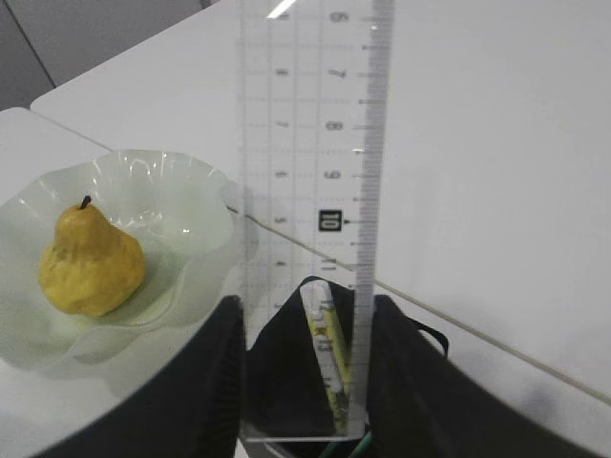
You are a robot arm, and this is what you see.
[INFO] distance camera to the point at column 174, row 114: 59.6cm
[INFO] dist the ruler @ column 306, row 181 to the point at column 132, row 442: 5.7cm
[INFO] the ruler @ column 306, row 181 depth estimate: 10.0cm
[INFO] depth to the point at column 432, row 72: 56.8cm
